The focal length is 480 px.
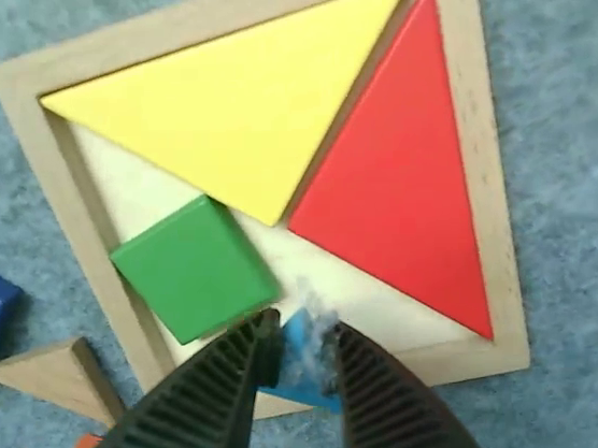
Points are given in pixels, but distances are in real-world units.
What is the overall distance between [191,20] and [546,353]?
0.455 feet

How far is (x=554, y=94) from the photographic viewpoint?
122 mm

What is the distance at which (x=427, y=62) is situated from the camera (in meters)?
0.116

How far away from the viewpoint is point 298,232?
134 mm

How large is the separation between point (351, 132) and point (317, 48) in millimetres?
21

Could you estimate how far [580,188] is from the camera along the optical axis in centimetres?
12.9

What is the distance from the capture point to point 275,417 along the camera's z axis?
16.6 cm

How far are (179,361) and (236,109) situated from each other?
0.086 meters

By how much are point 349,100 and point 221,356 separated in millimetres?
69

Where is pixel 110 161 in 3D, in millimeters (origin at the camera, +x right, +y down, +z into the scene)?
(-54, -18, 143)

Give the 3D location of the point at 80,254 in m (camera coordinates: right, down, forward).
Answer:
(-0.064, 0.009, 0.146)

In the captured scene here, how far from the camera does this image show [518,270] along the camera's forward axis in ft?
0.457

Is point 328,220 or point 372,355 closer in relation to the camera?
point 372,355

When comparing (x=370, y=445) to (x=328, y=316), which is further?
(x=328, y=316)

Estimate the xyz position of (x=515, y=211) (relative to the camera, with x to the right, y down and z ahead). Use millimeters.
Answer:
(61, -4, 134)

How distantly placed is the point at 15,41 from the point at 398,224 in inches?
4.53

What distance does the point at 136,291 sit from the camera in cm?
15.1

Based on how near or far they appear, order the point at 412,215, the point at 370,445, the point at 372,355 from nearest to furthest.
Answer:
the point at 370,445 → the point at 372,355 → the point at 412,215

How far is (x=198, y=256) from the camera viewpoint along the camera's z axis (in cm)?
14.0

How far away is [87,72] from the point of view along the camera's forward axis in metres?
0.128

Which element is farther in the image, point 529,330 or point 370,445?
point 529,330

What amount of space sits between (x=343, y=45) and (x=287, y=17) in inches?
0.58

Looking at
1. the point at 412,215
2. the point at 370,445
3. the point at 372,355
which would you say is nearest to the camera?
the point at 370,445
